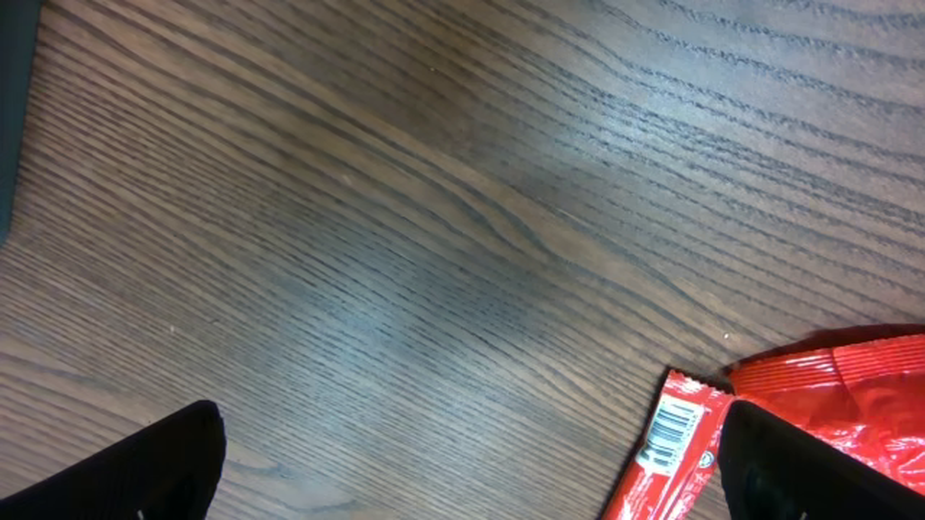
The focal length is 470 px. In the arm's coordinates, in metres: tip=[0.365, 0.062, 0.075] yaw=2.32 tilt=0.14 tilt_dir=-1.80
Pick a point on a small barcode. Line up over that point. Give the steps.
Small barcode: at (675, 419)
Going straight down, the gripper lands at: (479, 279)
Error right in the picture ≈ 0.079 m
Error up in the picture ≈ -0.057 m
Picture right, in the arm's axes = (cos(yaw), sin(yaw)) = (cos(2.32), sin(2.32)) = (-0.681, 0.732)
Picture up, in the arm's axes = (-sin(yaw), cos(yaw)) = (-0.732, -0.681)
Move = error right × picture right + error up × picture up = 0.079 × (-0.681, 0.732) + (-0.057) × (-0.732, -0.681) = (-0.012, 0.097) m
Goal = tip + move = (0.365, 0.062) + (-0.012, 0.097) = (0.353, 0.159) m
Length of the move = √((-0.012)² + 0.097²) = 0.098 m
Lined up to begin with (within 0.02 m)? 0.098 ≥ 0.02, so no
